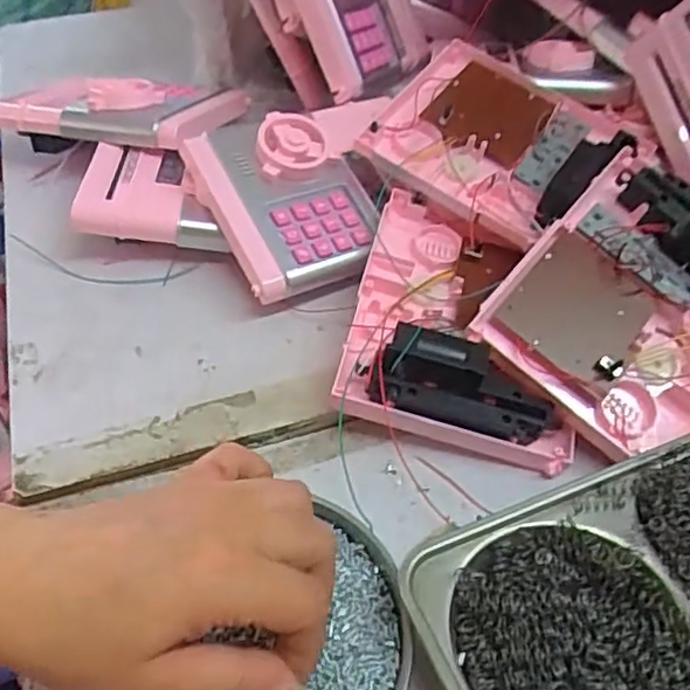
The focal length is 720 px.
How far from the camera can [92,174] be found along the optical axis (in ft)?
1.663

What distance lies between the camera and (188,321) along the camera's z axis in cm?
46.0

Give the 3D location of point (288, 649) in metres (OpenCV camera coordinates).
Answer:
(-0.022, 0.117, 0.276)

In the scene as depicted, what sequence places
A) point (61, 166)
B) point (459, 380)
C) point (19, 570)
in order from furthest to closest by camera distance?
point (61, 166)
point (459, 380)
point (19, 570)

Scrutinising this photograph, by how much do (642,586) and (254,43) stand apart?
0.507 metres

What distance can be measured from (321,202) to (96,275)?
16.2cm

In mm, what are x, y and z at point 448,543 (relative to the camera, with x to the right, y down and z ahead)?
(46, 88, 318)

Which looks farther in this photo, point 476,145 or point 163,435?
point 476,145

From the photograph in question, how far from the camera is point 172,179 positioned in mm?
506

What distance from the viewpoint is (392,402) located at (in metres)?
0.374

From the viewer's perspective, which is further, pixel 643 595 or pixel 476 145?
pixel 476 145

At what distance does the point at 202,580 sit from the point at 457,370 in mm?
175

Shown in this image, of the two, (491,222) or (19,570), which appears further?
(491,222)

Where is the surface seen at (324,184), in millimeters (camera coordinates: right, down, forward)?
(-13, -106, 474)

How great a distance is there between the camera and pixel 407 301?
426 mm

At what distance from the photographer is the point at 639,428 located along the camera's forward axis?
0.382 meters

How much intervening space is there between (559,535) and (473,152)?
262 mm

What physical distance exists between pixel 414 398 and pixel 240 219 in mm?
169

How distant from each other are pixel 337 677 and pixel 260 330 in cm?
21.8

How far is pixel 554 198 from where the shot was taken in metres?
0.426

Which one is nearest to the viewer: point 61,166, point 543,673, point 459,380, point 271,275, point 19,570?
point 19,570

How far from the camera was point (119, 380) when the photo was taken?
42.5cm

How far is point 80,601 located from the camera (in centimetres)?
23.8
